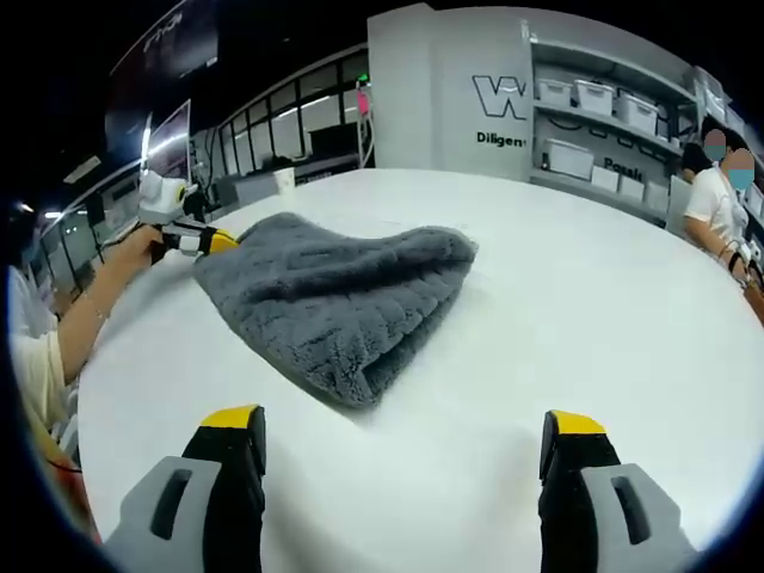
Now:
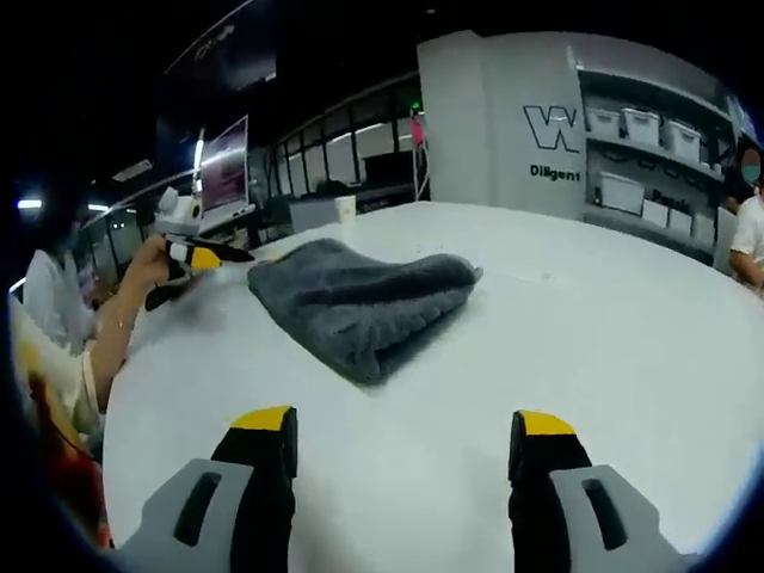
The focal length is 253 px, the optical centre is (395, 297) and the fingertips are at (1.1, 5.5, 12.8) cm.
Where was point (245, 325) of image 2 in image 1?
[196, 327]
